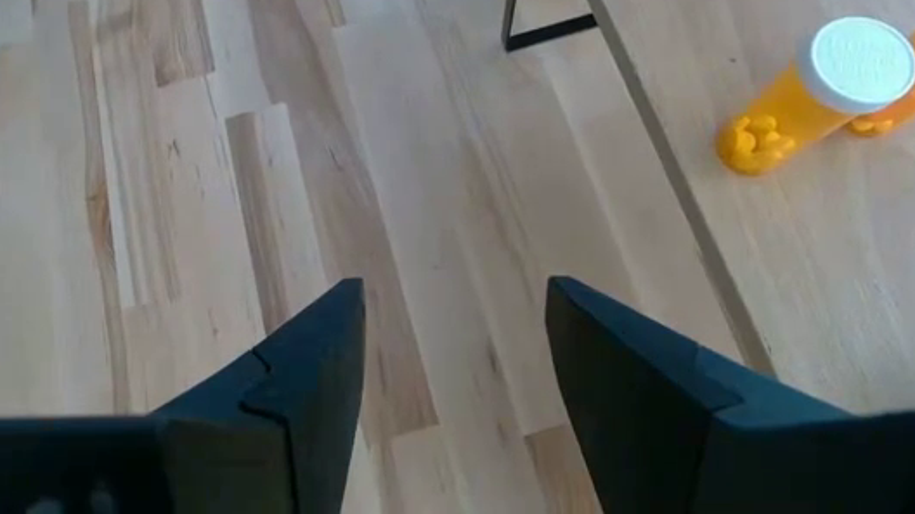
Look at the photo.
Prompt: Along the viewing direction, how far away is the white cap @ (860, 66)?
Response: 147 millimeters

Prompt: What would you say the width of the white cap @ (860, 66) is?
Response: 26 millimeters

